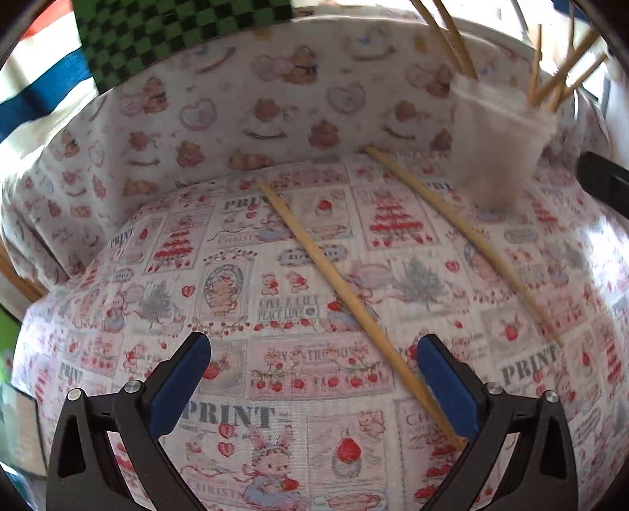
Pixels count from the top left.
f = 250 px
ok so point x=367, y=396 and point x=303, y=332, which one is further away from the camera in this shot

Point x=303, y=332.

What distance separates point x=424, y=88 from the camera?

Roughly 7.0in.

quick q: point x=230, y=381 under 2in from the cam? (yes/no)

No.

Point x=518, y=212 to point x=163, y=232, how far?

Roughly 13.2in.

